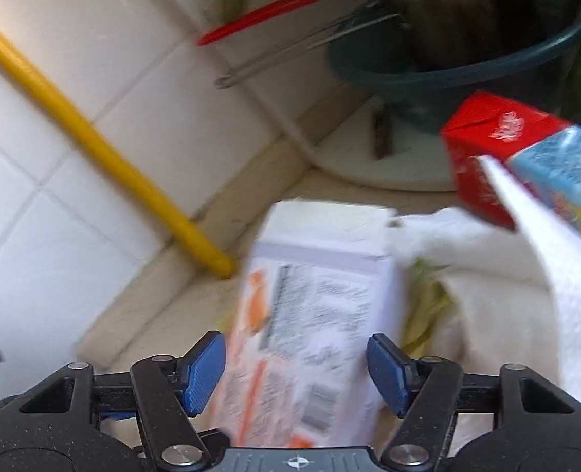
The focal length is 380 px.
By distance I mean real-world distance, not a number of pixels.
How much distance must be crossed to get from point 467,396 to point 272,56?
0.25m

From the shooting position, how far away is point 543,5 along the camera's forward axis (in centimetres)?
19.3

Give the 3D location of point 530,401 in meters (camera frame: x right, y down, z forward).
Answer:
(0.055, 0.037, 0.069)

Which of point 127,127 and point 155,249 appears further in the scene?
point 155,249

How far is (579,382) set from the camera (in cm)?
9.3

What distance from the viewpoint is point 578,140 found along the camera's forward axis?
0.450ft

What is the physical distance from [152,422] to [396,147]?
10.96 inches

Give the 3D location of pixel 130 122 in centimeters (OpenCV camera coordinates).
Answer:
(-13.4, -9.5, 29.1)

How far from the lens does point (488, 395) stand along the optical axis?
0.251 ft

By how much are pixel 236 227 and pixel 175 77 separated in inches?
5.95

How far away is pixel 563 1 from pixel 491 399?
0.27 metres

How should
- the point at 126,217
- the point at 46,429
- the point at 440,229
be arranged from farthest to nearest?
the point at 126,217
the point at 440,229
the point at 46,429

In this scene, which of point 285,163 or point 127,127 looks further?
point 285,163

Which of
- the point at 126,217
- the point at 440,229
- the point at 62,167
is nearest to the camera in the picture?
the point at 440,229

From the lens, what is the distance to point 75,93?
0.26m

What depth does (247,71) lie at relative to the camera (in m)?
0.26

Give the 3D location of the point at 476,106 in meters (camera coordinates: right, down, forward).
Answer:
(0.099, -0.070, 0.179)

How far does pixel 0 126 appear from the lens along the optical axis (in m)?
0.24

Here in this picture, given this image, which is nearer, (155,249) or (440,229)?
(440,229)

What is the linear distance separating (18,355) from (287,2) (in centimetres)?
43.2

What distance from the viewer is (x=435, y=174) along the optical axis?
258 mm

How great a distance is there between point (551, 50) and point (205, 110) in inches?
10.55

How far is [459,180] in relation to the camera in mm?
212
